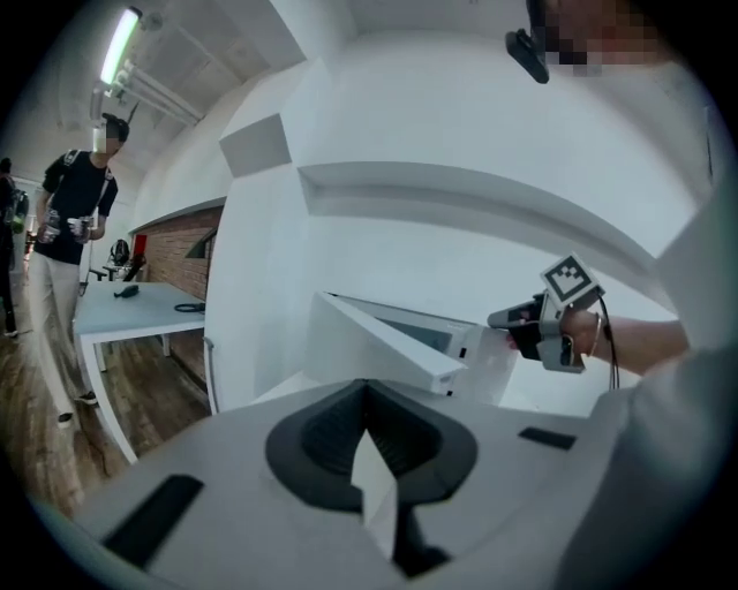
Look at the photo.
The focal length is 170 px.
Please report the distance between the lens and pixel column 501, row 372.
Answer: 28.0 centimeters
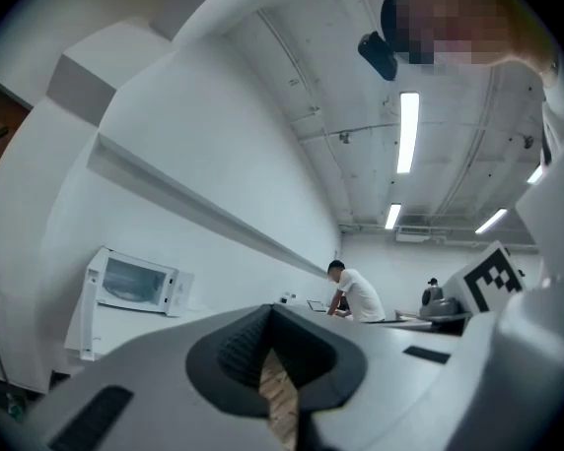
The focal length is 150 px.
Please report the distance between the lens and pixel column 357, row 216.
Answer: 368.9 centimeters
